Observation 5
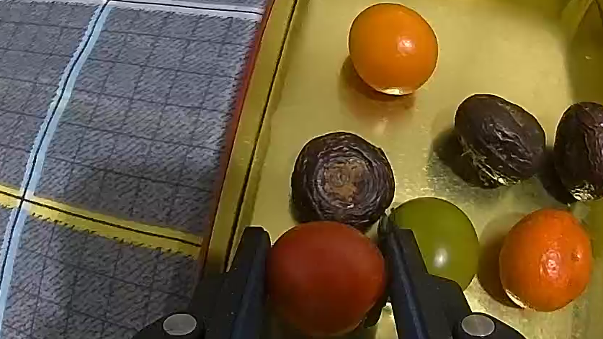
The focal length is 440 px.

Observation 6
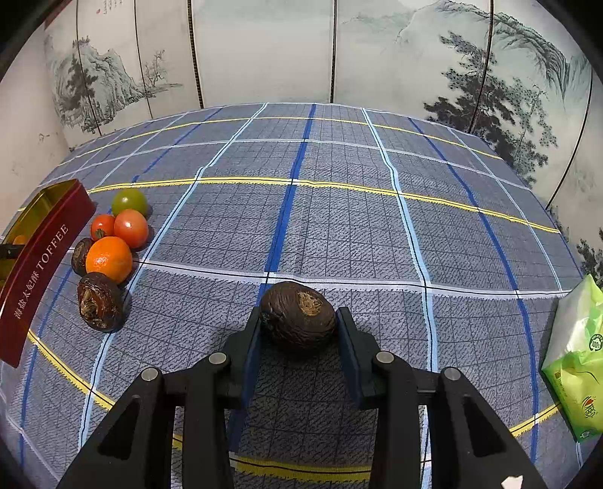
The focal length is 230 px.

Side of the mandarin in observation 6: left.
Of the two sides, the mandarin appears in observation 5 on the right.
